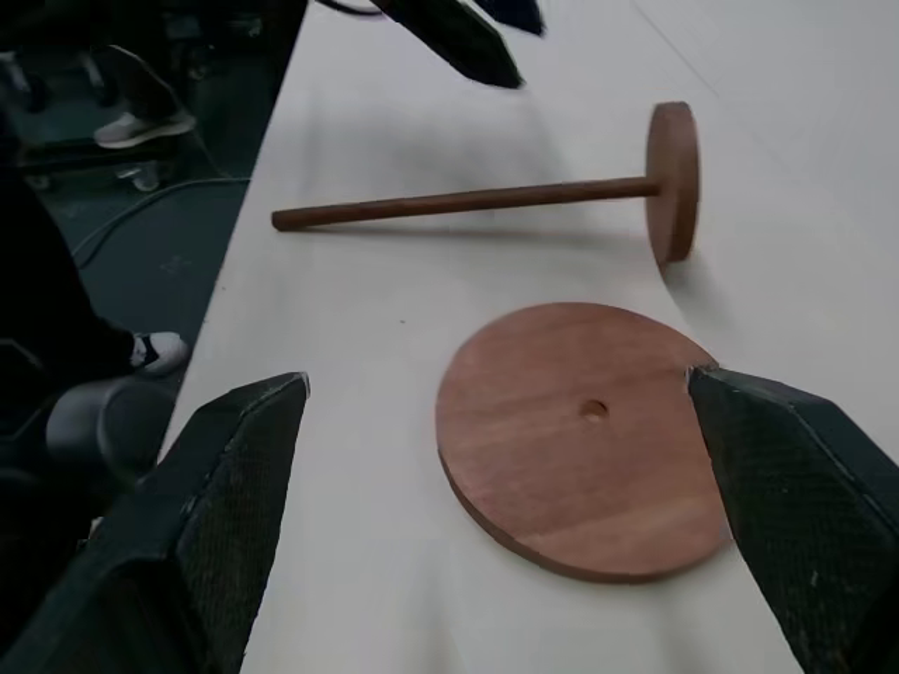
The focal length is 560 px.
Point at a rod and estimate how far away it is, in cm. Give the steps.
Pixel: (622, 188)
Opposite edges: (272, 221), (657, 184)
Size in the image = √((657 - 272)² + (221 - 184)²) = 387 px
Real size ≈ 22.7 cm
Depth = focal length × real size / size in the image = 560 × 22.7 / 387 = 32.8 cm
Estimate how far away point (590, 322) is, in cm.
27.7
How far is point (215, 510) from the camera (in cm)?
6.4
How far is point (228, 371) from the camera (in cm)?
27.5
